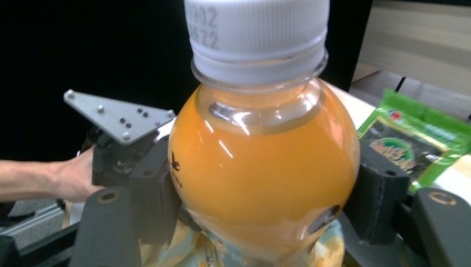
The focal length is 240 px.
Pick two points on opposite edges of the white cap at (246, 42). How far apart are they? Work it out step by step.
True size ≈ 3.0 cm
Opposite edges: (190, 42), (323, 42)
Apparent size = 323 - 190 = 133 px
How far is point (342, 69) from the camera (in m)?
1.320
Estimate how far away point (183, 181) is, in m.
0.067
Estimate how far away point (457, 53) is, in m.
1.165
